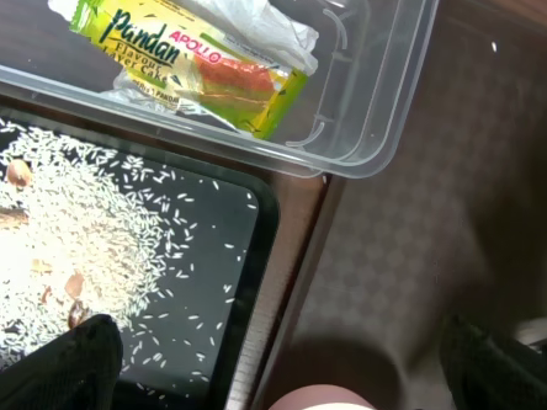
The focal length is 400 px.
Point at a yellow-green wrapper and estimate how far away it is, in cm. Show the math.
Location: (184, 60)
Endpoints: (79, 3), (282, 116)
Size in the image = √((282 − 79)² + (116 − 3)²) = 232 px
Real size ≈ 13.2 cm
Depth = focal length × real size ÷ size in the image = 400 × 13.2 ÷ 232 = 22.8 cm
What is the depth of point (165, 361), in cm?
28.6
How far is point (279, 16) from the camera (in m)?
0.26
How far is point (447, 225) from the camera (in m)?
0.31
